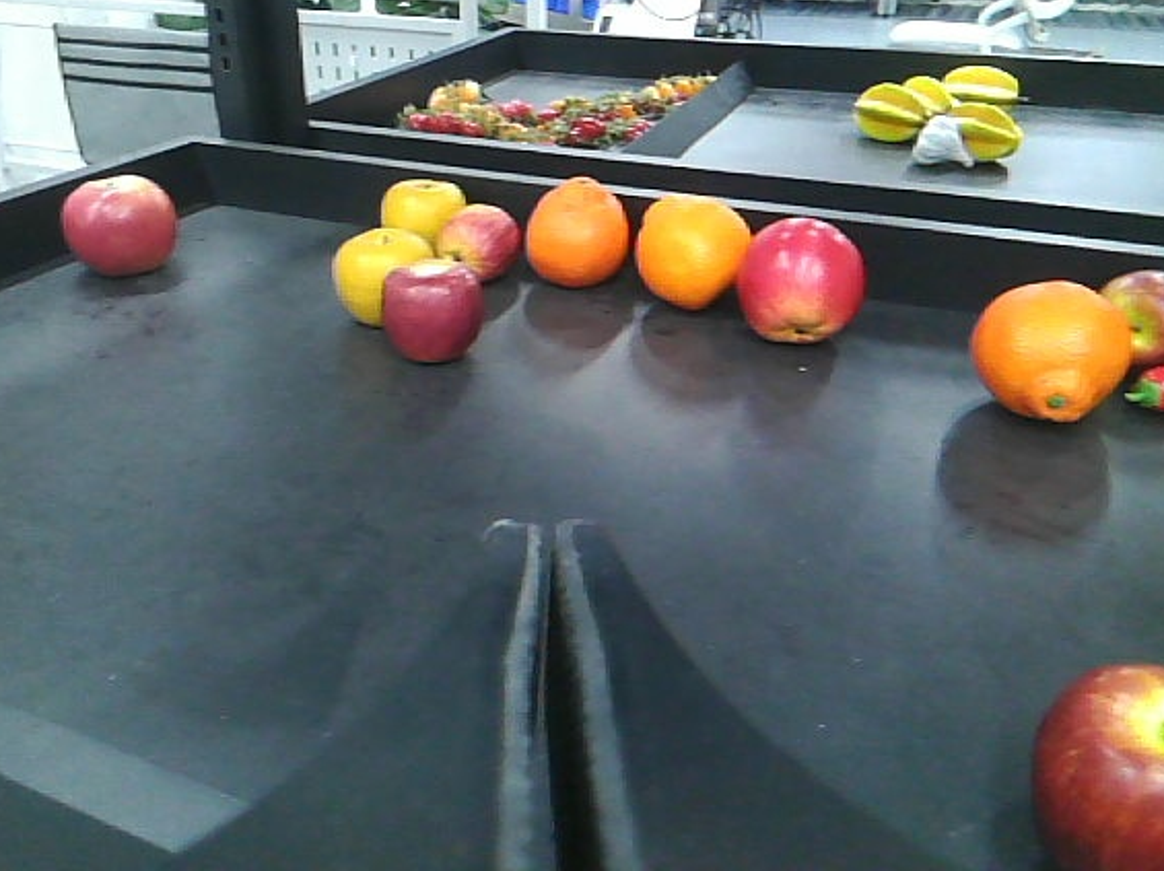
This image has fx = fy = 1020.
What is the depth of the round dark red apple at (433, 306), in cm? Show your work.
Physical size ~ 7.9 cm
Edges: (433, 258), (433, 361)
Size in the image = 361 - 258 = 103 px
Depth = focal length * physical size / size in the image = 1020 * 7.9 / 103 = 78.2 cm
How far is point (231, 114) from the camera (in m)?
1.152
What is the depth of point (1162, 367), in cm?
72.1
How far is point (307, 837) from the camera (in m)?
0.061
